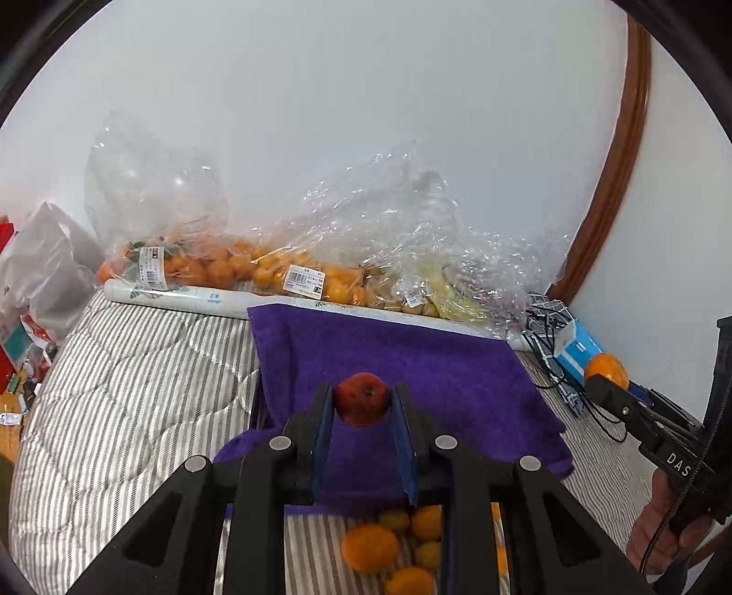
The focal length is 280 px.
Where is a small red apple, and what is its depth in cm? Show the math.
Pixel: (362, 399)
Edges: (349, 376), (376, 424)
Size in the image = √((376 − 349)² + (424 − 376)²) = 55 px
Real size ≈ 2.4 cm
Distance from the camera = focal length × real size ÷ size in the image = 280 × 2.4 ÷ 55 = 12.2 cm
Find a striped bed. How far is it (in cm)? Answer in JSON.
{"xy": [137, 389], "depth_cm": 20.5}
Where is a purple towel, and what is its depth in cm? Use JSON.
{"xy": [411, 361], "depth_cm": 34.1}
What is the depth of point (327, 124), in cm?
33.0
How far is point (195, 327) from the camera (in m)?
0.294
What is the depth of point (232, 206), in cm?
37.1
